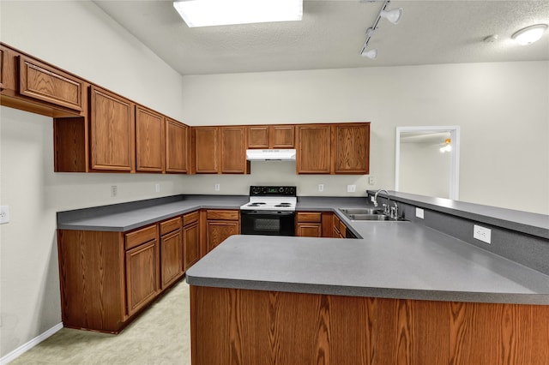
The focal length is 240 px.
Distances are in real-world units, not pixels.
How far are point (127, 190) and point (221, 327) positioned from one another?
7.83 ft

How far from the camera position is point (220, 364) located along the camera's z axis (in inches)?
41.2

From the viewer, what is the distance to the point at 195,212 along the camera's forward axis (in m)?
3.23

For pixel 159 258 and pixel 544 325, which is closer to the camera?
pixel 544 325

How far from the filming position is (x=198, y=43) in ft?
9.58

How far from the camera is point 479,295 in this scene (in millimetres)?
864

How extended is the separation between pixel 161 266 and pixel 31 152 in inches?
58.6

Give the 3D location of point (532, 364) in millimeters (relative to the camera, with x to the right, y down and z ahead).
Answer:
(964, 682, 879)

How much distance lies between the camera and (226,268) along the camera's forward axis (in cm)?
108

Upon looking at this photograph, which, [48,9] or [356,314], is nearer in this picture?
[356,314]

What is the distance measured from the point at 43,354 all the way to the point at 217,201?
7.69 feet

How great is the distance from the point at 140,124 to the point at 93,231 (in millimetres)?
1194

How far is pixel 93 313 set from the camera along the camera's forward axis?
200cm

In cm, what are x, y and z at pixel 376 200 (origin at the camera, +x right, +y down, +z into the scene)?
(134, 24, 310)

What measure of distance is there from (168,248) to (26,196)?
4.18 feet

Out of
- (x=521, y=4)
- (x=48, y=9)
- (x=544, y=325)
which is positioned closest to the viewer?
(x=544, y=325)

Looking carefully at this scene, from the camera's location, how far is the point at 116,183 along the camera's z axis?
8.66ft

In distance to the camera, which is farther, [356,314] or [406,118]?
[406,118]

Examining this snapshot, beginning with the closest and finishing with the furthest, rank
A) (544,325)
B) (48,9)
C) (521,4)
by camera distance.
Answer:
1. (544,325)
2. (48,9)
3. (521,4)

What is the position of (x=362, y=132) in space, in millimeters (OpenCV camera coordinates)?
(1239, -707, 3312)

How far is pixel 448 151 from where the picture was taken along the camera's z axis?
723 cm

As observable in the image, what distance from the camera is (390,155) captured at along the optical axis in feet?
11.9

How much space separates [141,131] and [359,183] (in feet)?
10.0
